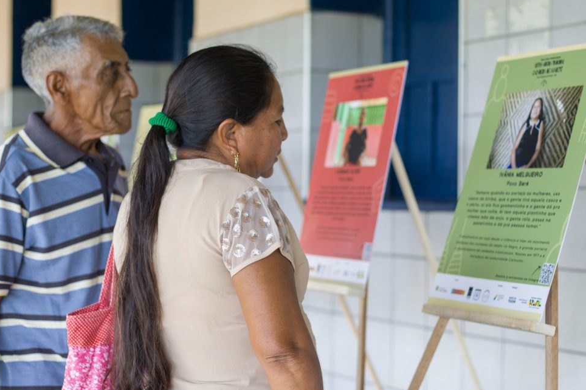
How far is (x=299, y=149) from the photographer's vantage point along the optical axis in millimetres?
3762

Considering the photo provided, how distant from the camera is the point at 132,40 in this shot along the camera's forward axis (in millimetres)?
5165

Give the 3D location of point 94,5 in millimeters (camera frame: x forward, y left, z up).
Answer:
(5378, 1403, 1343)

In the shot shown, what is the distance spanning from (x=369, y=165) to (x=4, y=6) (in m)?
4.65

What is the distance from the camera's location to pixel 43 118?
6.89 ft

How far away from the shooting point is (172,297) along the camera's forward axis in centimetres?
135

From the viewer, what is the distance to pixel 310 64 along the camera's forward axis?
3717 millimetres

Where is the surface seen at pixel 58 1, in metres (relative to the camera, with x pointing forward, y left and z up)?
(5.84, 1.80, 1.48)

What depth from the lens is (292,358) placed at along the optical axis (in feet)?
4.06

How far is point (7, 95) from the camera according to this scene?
20.2ft

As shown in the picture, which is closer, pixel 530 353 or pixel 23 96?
pixel 530 353

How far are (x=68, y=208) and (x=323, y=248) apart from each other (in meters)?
1.05

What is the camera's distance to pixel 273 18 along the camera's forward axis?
12.8ft

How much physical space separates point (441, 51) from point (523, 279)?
182 cm

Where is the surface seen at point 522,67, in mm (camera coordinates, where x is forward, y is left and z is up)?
(2166, -654, 363)

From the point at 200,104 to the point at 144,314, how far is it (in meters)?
0.39

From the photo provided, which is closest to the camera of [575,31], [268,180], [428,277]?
[575,31]

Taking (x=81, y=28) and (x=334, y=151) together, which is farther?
(x=334, y=151)

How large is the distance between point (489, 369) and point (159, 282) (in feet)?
6.60

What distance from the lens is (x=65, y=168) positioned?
200 centimetres

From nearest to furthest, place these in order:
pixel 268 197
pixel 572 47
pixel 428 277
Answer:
1. pixel 268 197
2. pixel 572 47
3. pixel 428 277

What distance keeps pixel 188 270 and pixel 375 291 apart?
228 cm

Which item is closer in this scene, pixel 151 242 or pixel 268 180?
pixel 151 242
